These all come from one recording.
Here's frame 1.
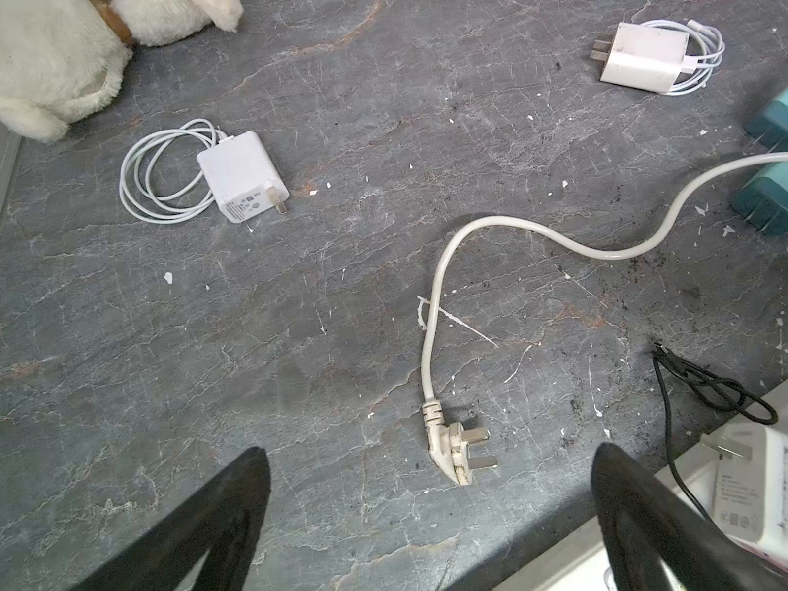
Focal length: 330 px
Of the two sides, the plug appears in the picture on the right.
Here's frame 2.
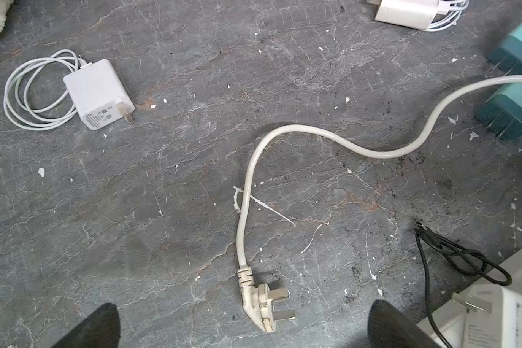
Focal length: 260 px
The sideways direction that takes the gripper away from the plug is left.
